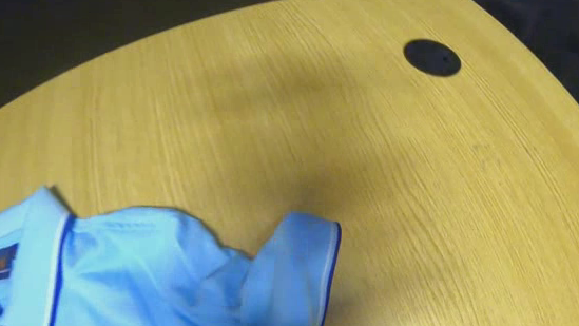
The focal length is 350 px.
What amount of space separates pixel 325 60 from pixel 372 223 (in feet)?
0.531

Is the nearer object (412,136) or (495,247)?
(495,247)

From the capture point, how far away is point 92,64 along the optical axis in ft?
1.008

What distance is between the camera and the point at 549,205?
0.640 feet

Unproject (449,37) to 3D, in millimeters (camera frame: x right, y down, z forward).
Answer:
(158, -148, 293)

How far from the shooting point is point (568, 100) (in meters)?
0.248

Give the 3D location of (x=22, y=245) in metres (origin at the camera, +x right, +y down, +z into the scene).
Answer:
(-0.200, 0.061, 0.187)

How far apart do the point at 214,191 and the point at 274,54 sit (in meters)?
0.150

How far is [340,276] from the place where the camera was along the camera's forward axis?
18.2cm

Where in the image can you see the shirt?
(112, 312)

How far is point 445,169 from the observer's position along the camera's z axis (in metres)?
0.215

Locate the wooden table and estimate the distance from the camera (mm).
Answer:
[460, 238], 188 mm

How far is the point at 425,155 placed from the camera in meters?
0.222

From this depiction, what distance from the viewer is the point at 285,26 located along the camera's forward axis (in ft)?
1.003

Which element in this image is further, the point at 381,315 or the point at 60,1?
the point at 60,1

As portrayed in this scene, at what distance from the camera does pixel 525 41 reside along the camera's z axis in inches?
14.74

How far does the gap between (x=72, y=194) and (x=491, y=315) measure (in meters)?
0.312

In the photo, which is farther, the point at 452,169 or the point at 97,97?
the point at 97,97

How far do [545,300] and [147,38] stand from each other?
438 millimetres
